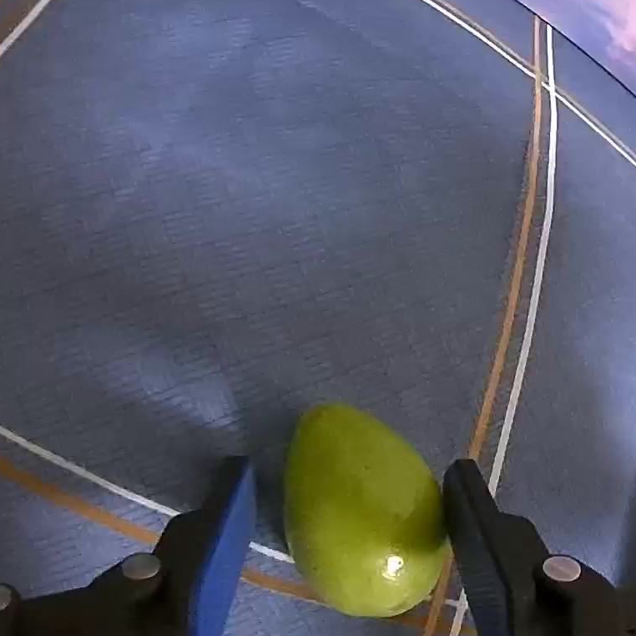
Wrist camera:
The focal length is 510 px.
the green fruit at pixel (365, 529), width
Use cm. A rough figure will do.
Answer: My estimate is 4 centimetres.
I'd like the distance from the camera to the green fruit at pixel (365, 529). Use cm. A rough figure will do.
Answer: Approximately 10 centimetres.
